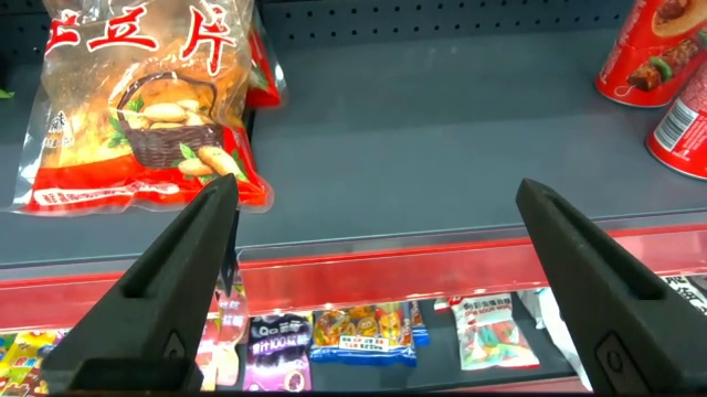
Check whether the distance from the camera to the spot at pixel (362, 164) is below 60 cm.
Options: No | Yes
Yes
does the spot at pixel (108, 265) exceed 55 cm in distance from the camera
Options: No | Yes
No
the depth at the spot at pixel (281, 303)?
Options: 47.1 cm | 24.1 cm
24.1 cm
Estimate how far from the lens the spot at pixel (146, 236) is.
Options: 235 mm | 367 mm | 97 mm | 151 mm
235 mm
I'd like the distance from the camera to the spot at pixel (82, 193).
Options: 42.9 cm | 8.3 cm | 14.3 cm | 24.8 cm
24.8 cm
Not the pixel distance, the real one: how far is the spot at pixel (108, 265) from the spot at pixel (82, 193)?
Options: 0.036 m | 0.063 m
0.063 m
